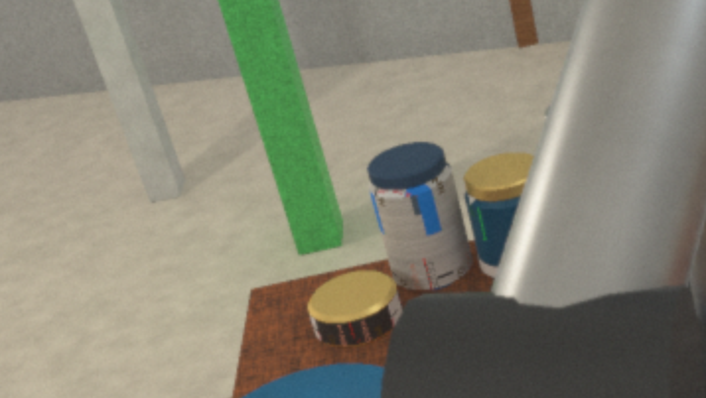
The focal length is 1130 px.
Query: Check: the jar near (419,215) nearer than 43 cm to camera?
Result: No
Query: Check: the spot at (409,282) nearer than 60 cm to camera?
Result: No
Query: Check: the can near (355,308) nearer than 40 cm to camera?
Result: No
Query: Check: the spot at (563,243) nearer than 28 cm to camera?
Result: No
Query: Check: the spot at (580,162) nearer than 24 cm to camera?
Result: No
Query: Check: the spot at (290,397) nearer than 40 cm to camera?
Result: No
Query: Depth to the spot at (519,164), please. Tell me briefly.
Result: Approximately 104.4 cm.
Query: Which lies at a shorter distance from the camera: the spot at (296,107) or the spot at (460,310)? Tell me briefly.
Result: The spot at (460,310), it seems.
